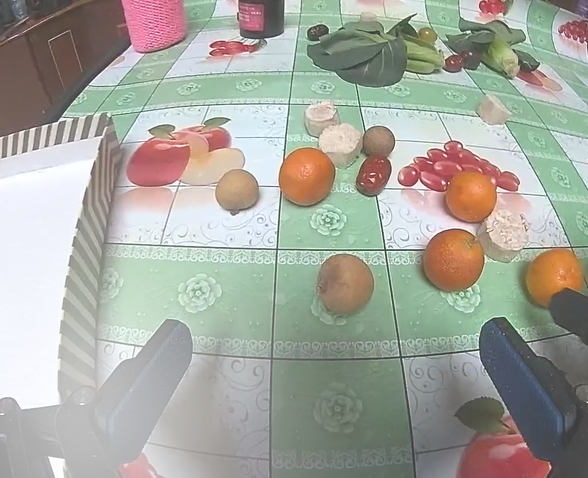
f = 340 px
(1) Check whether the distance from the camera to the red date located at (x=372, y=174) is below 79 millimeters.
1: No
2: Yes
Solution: 1
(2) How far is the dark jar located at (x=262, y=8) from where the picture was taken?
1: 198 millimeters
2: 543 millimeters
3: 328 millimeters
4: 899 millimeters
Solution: 3
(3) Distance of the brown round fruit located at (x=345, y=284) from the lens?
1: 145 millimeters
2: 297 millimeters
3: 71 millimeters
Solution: 1
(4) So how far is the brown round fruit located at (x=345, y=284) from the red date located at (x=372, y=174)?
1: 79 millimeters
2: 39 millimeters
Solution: 1
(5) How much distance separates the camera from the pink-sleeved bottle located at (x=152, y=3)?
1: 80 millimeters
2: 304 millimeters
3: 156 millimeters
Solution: 2
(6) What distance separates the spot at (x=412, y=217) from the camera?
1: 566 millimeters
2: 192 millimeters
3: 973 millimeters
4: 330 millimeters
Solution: 2
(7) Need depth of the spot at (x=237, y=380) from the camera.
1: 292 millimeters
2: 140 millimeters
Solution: 2
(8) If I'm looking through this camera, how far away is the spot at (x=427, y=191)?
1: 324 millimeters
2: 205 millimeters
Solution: 2
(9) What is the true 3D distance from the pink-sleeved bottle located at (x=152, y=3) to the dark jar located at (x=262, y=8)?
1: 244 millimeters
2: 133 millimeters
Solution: 2
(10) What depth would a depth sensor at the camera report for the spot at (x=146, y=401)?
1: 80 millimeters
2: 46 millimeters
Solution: 1
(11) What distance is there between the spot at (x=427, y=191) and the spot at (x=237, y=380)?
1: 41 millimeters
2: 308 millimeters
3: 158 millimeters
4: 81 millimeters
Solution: 3
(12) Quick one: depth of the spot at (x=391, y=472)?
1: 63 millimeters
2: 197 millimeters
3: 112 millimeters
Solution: 3
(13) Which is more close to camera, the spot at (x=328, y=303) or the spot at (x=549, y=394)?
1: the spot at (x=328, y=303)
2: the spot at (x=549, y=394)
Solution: 2
